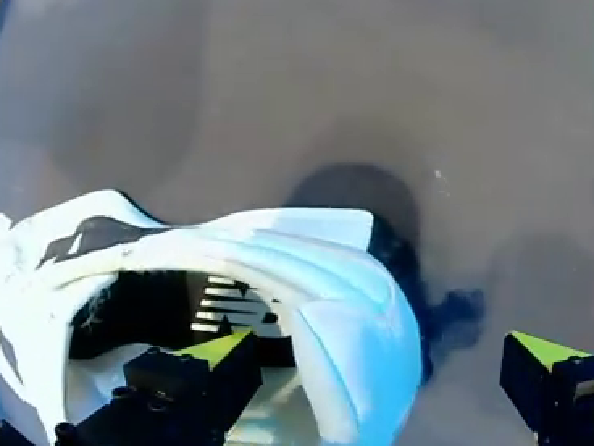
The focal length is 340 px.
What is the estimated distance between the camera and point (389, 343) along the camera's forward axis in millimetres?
84

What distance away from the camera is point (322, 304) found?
0.271 ft

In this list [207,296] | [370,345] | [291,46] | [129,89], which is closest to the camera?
[370,345]

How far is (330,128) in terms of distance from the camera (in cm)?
16.9

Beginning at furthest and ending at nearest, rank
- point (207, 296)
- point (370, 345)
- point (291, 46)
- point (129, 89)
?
point (129, 89), point (291, 46), point (207, 296), point (370, 345)

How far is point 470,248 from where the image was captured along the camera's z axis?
16.0 cm

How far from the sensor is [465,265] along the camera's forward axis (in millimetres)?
161

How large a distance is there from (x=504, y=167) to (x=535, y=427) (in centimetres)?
13.4

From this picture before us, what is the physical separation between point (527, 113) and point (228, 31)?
0.584 ft

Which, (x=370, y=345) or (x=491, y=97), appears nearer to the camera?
(x=370, y=345)

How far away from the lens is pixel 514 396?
80 millimetres

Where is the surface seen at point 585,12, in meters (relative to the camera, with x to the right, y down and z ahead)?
(0.179, -0.143, 0.130)

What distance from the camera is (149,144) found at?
19.0 centimetres

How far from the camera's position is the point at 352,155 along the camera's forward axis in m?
0.168

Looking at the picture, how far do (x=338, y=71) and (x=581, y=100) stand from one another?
0.483 ft

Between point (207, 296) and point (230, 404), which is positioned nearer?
point (230, 404)

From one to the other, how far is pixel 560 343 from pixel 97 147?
32.2 cm

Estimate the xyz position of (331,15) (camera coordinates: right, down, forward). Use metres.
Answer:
(0.013, -0.115, 0.164)

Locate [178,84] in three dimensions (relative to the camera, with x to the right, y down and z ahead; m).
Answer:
(-0.075, -0.079, 0.184)

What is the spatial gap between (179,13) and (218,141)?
3.75 inches

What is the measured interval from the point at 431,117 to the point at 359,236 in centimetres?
7.2

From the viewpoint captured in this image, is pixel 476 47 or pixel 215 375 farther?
pixel 476 47

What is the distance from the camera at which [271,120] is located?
17.4 centimetres
